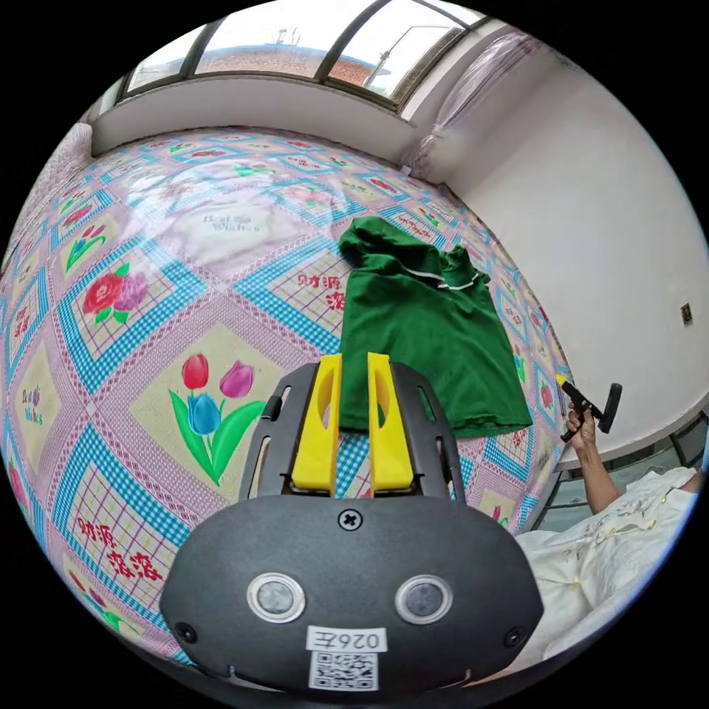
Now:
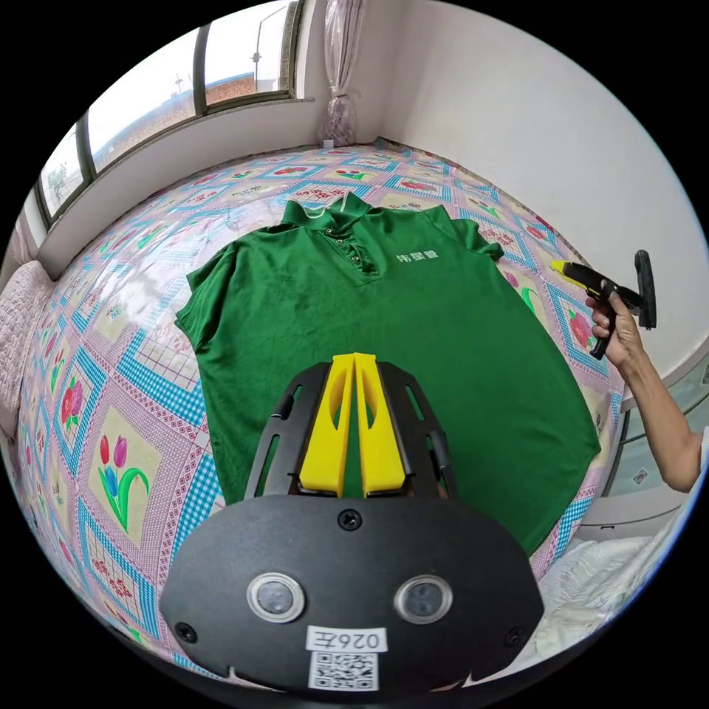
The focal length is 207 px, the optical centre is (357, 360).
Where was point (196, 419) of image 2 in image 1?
hidden
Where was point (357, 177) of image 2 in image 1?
[433, 222]
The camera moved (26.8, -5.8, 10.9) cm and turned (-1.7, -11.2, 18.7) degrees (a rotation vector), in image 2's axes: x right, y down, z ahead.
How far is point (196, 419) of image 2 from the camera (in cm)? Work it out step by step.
Same point in image 1: hidden, so can't triangulate
Estimated depth ≈ 21.6 cm
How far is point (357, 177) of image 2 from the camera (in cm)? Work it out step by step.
Same point in image 1: (433, 222)
Lens distortion: too large to triangulate
Estimated depth ≈ 61.5 cm
